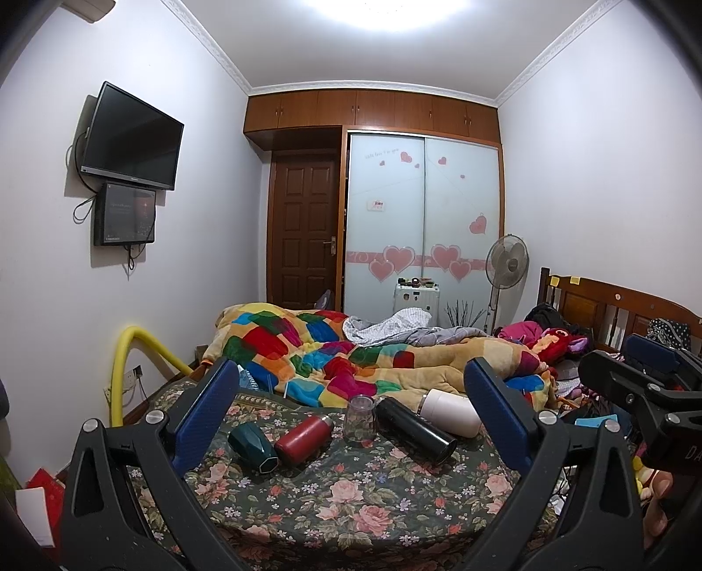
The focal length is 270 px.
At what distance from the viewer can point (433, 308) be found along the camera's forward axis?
2.113m

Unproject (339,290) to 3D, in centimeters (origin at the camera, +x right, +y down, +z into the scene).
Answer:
(-11.3, 7.4, 247.4)

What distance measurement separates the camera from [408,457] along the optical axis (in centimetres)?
44.1

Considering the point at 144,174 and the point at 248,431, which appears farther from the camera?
the point at 144,174

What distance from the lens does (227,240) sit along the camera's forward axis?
7.547 feet

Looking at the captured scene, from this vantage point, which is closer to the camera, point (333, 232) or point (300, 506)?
point (300, 506)

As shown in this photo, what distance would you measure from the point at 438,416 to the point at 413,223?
6.882ft

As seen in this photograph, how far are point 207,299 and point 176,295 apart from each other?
43.4cm

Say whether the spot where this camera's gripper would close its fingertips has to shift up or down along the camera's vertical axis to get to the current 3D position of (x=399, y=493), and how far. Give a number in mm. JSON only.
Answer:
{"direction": "down", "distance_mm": 326}

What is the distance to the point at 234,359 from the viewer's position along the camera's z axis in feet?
2.965

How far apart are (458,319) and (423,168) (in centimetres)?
147.0

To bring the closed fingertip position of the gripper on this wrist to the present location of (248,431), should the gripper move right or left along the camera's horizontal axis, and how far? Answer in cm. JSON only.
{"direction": "left", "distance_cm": 19.1}

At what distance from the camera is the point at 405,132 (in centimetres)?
223.9

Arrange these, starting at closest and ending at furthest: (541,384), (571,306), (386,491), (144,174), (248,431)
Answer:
1. (386,491)
2. (248,431)
3. (541,384)
4. (144,174)
5. (571,306)

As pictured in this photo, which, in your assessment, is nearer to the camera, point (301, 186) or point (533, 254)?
point (533, 254)

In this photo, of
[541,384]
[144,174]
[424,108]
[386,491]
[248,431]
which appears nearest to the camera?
[386,491]

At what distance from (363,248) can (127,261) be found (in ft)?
6.281

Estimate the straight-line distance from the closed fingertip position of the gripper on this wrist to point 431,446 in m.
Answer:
0.413

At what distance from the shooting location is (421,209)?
2.360 m

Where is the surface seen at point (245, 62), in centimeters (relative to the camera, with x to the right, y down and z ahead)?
(-94.5, -195.4, 164.9)

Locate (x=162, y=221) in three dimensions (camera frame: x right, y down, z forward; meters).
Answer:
(-1.179, -0.384, 1.350)

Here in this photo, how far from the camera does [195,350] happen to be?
1.769 metres

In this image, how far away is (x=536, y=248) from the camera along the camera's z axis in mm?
1763

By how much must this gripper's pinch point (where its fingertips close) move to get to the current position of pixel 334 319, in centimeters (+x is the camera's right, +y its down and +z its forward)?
(-8.8, 15.6, 125.2)

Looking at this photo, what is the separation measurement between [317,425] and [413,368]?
60.5 centimetres

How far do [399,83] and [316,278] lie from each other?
7.687 ft

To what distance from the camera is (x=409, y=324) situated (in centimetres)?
124.5
